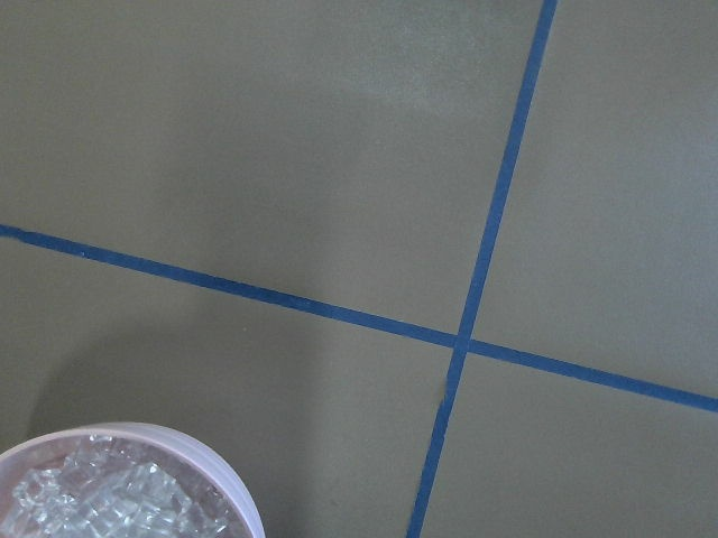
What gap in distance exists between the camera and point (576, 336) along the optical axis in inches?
15.20

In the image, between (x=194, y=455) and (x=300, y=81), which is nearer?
(x=194, y=455)

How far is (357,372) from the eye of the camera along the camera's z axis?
0.39 metres

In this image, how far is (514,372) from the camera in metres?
0.39

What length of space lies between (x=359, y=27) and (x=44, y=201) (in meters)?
0.27

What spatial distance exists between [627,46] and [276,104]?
10.34 inches

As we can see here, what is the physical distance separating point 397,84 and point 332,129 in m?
0.06

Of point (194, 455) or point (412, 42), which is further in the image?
point (412, 42)

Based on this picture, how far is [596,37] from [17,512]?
523mm

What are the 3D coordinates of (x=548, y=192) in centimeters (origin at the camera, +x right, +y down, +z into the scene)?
(13.9, -5.6, 38.4)

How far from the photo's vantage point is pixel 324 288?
387 millimetres

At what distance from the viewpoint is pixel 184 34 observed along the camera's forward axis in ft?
1.26

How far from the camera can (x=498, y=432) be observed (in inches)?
15.27

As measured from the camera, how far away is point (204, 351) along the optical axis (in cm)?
38.9

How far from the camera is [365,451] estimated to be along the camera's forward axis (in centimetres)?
38.9

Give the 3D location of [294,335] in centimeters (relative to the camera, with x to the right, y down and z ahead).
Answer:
(-4.9, 5.1, 38.8)

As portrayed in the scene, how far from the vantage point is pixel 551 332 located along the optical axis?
38.6 cm

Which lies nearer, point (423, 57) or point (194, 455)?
point (194, 455)

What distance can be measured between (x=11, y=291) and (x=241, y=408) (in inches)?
7.65

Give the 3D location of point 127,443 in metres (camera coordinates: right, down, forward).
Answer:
(-0.153, 0.116, 0.340)

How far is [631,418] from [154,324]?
363mm
